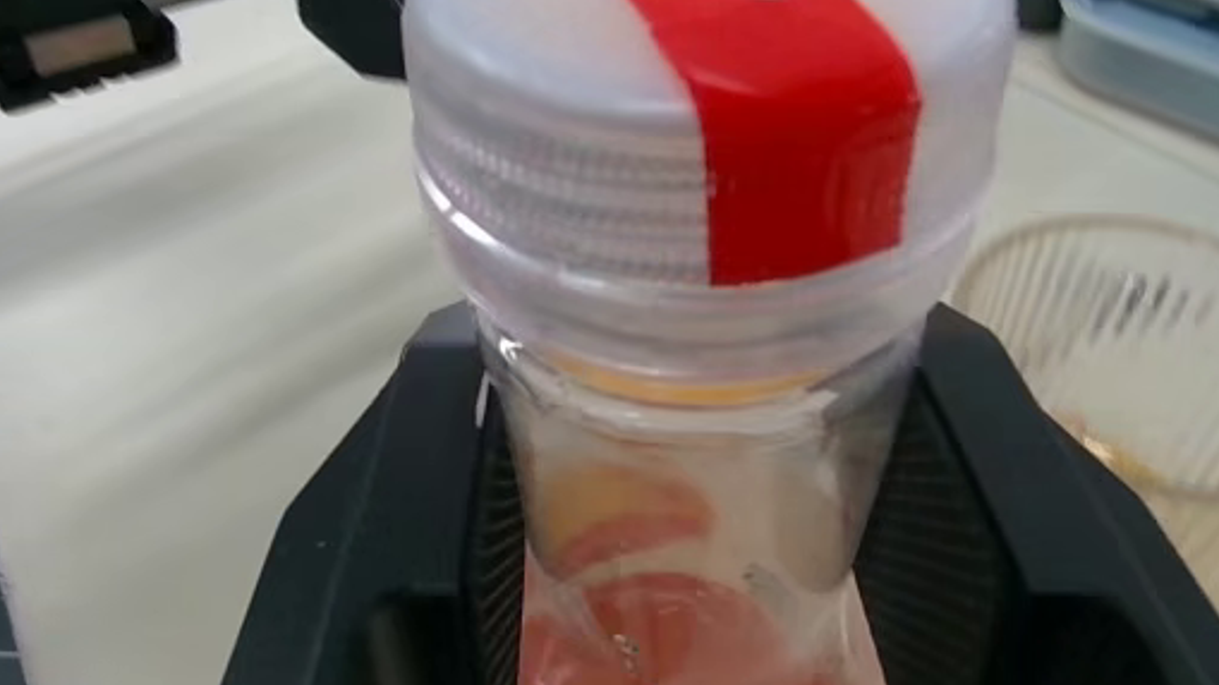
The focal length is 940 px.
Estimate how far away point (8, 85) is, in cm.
16.8
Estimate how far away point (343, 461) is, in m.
0.066
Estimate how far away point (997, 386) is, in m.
0.069
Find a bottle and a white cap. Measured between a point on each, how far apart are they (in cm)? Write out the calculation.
Bottle: pixel (755, 228), depth ≈ 5.4 cm
White cap: pixel (563, 166), depth ≈ 5.4 cm
Gap across the image ≈ 1.2 cm
Depth gap = 5.4 - 5.4 = 0.0 cm
Straight-line distance = √(gap across the image² + depth gap²) = √(1.2² + 0.0²) = 1.2 cm
